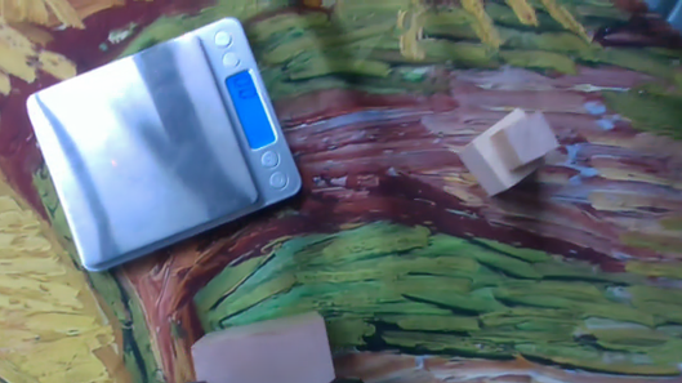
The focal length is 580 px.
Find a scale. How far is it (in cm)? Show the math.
Position in the image: (166, 154)
Endpoints: (55, 187), (270, 103)
Size in the image = sqrt((270 - 55)**2 + (187 - 103)**2) = 231 px
Actual size ~ 12.6 cm
Distance from the camera = focal length * actual size / size in the image = 580 * 12.6 / 231 = 31.6 cm
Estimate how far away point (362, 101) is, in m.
0.32
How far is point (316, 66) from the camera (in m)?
0.33
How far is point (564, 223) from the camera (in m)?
0.31
